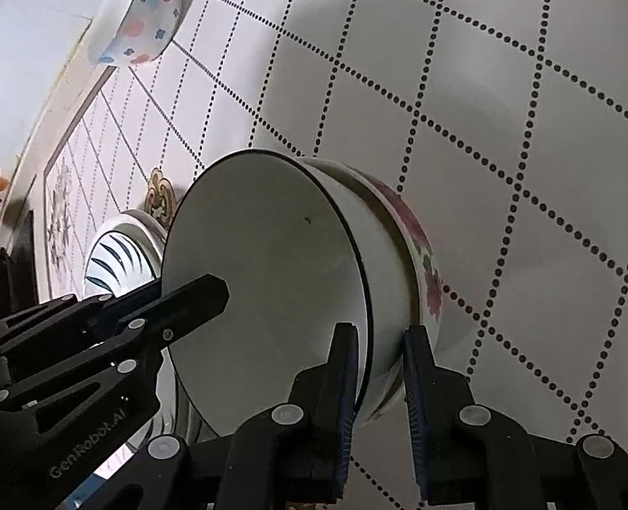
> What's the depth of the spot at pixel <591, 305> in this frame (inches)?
5.4 in
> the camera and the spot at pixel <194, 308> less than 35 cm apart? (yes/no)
Yes
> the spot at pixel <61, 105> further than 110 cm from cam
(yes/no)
No
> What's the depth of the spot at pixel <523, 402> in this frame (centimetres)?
15.6 cm
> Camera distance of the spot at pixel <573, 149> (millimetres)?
141 mm
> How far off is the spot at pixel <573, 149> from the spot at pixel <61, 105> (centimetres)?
66.2 cm
